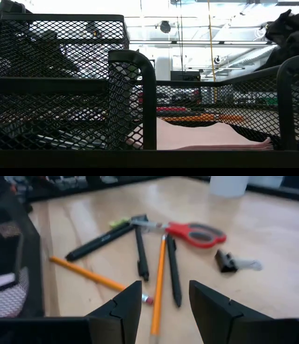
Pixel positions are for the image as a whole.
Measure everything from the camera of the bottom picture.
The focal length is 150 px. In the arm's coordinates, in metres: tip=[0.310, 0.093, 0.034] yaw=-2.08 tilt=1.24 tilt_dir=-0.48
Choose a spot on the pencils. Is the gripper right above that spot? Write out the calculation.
Pencils: pixel (159, 287)
Spot straight below the gripper: (165, 323)
Gap right in the image ≈ -0.005 m
Gap up in the image ≈ 0.042 m
Image right, in the arm's axes = (cos(yaw), sin(yaw)) = (cos(-2.08), sin(-2.08)) = (-0.487, -0.873)
Image up, in the arm's axes = (-sin(yaw), cos(yaw)) = (0.873, -0.487)
Move = gap right * image right + gap up * image up = -0.005 * (-0.487, -0.873) + 0.042 * (0.873, -0.487) = (0.039, -0.016) m
Target = tip + move = (0.310, 0.093) + (0.039, -0.016) = (0.349, 0.077) m
Distance to move = sqrt(0.039^2 + (-0.016)^2) = 0.042 m
Lined up (within 0.02 m)? 0.042 >= 0.02, so no
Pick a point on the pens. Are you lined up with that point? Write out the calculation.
Pens: pixel (141, 253)
Spot straight below the gripper: (165, 323)
Gap right in the image ≈ -0.028 m
Gap up in the image ≈ 0.108 m
Image right, in the arm's axes = (cos(yaw), sin(yaw)) = (cos(-2.08), sin(-2.08)) = (-0.487, -0.873)
Image up, in the arm's axes = (-sin(yaw), cos(yaw)) = (0.873, -0.487)
Move = gap right * image right + gap up * image up = -0.028 * (-0.487, -0.873) + 0.108 * (0.873, -0.487) = (0.108, -0.028) m
Target = tip + move = (0.310, 0.093) + (0.108, -0.028) = (0.418, 0.065) m
Distance to move = sqrt(0.108^2 + (-0.028)^2) = 0.112 m
Lined up (within 0.02 m)? 0.112 >= 0.02, so no
